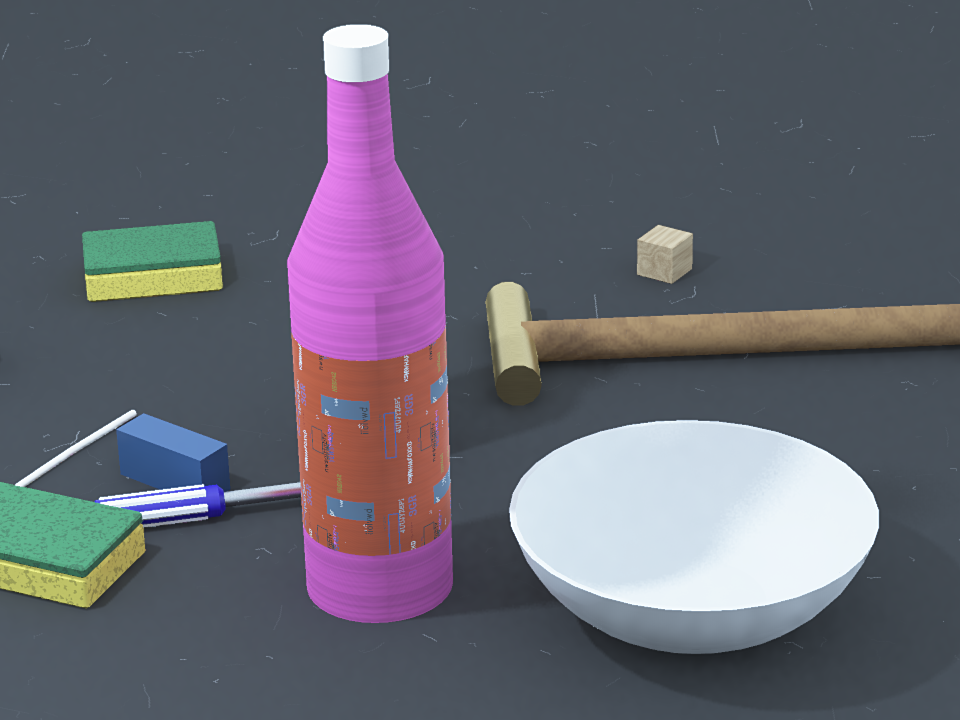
- Can you tell how far the hammer seen at x=693, y=335 is from the camera?
[A] 1.56 meters [B] 0.81 meters [C] 3.01 meters
- A
- How far does the block seen at x=664, y=254 lie from the point of view of this shot?
[A] 3.42 meters [B] 1.66 meters
- B
- What's the 3D distance the hammer seen at x=693, y=335 to the bowl seen at x=693, y=532?
[A] 0.54 meters [B] 0.21 meters [C] 0.86 meters [D] 0.34 meters
- B
- From the block seen at x=664, y=254, how far is the screwdriver seen at x=195, y=502?
[A] 0.21 meters [B] 0.39 meters
- B
